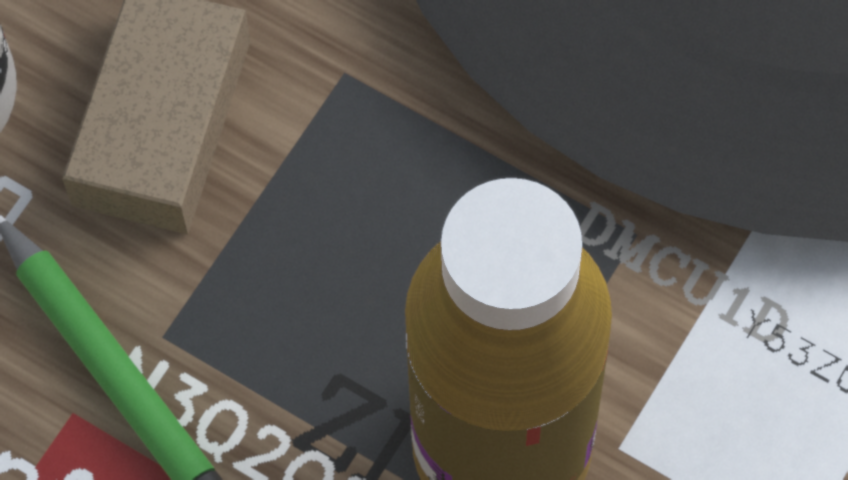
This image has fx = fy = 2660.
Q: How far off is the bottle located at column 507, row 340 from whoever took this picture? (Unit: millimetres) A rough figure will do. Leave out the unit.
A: 581
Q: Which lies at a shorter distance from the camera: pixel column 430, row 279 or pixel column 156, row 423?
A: pixel column 430, row 279
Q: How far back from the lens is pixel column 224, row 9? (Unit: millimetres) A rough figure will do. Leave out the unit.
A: 724
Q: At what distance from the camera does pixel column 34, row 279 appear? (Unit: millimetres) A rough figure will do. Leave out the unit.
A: 707
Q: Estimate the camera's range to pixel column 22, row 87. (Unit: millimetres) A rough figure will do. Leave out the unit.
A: 739
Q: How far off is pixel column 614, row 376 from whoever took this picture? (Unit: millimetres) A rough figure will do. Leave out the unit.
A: 706
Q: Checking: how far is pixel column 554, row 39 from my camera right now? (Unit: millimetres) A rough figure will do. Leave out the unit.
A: 729
